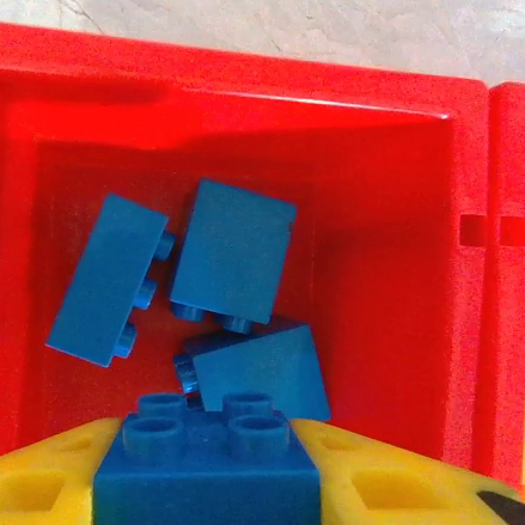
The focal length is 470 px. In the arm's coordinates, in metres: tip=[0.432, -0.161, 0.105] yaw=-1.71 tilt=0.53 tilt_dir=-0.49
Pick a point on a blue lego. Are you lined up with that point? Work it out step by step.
Blue lego: at (93, 331)
Spot straight below the gripper: (206, 445)
Error right in the image ≈ -0.024 m
Error up in the image ≈ 0.018 m
Image right, in the arm's axes = (cos(yaw), sin(yaw)) = (cos(-1.71), sin(-1.71)) = (-0.139, -0.990)
Image up, in the arm's axes = (-sin(yaw), cos(yaw)) = (0.990, -0.139)
Move = error right * image right + error up * image up = -0.024 * (-0.139, -0.990) + 0.018 * (0.990, -0.139) = (0.021, 0.021) m
New position = tip + move = (0.432, -0.161) + (0.021, 0.021) = (0.453, -0.140) m
Distance to move = sqrt(0.021^2 + 0.021^2) = 0.030 m
Lined up (within 0.02 m)? 0.030 >= 0.02, so no
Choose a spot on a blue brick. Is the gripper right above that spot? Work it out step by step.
Blue brick: at (191, 481)
Spot straight below the gripper: (206, 445)
Error right in the image ≈ -0.008 m
Error up in the image ≈ 0.004 m
Image right, in the arm's axes = (cos(yaw), sin(yaw)) = (cos(-1.71), sin(-1.71)) = (-0.139, -0.990)
Image up, in the arm's axes = (-sin(yaw), cos(yaw)) = (0.990, -0.139)
Move = error right * image right + error up * image up = -0.008 * (-0.139, -0.990) + 0.004 * (0.990, -0.139) = (0.005, 0.007) m
New position = tip + move = (0.432, -0.161) + (0.005, 0.007) = (0.437, -0.154) m
Distance to move = sqrt(0.005^2 + 0.007^2) = 0.009 m
Lined up (within 0.02 m)? 0.009 < 0.02, so yes
